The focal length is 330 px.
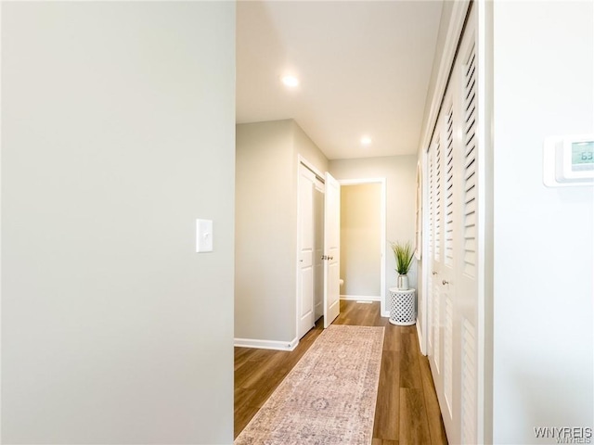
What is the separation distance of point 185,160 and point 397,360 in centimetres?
276

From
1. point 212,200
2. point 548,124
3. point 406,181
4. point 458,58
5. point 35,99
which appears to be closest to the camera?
point 35,99

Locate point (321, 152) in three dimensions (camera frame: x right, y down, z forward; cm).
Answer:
(35, -101, 470)

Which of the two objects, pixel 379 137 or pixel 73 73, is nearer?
pixel 73 73

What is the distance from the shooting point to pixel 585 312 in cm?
72

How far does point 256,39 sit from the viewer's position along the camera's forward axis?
2.08m

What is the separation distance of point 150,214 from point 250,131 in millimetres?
2834

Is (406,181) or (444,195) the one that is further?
(406,181)

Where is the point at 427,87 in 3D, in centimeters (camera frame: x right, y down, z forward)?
(108, -112, 272)

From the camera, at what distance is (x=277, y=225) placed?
344cm

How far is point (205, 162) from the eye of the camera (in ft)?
3.82

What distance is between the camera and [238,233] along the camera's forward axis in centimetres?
357

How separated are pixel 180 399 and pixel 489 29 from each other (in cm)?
137

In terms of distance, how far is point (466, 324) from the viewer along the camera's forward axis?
130 cm

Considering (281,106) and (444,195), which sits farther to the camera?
(281,106)

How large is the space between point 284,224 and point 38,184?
2.83m

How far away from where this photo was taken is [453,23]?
4.60ft

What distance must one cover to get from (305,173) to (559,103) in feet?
10.7

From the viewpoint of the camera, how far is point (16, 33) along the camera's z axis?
574mm

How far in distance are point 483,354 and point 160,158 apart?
1.04m

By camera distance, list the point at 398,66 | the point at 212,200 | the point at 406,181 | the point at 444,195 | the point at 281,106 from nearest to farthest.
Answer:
the point at 212,200, the point at 444,195, the point at 398,66, the point at 281,106, the point at 406,181

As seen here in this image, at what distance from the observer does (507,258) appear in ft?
2.54

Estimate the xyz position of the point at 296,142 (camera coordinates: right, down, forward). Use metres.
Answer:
(-0.01, -0.88, 3.58)
